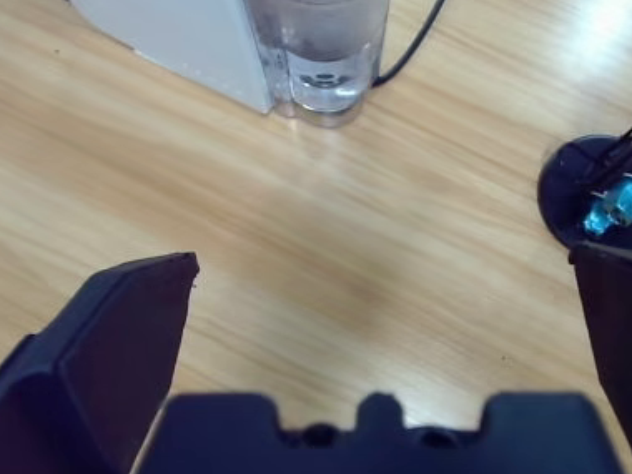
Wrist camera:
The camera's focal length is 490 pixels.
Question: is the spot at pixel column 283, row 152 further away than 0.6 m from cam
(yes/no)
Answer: no

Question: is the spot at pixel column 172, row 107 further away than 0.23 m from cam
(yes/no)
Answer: yes

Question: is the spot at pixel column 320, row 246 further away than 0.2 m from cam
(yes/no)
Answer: yes

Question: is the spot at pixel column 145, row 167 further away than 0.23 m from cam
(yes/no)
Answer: yes

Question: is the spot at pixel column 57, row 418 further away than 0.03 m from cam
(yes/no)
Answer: yes

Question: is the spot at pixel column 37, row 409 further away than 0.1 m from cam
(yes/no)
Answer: no

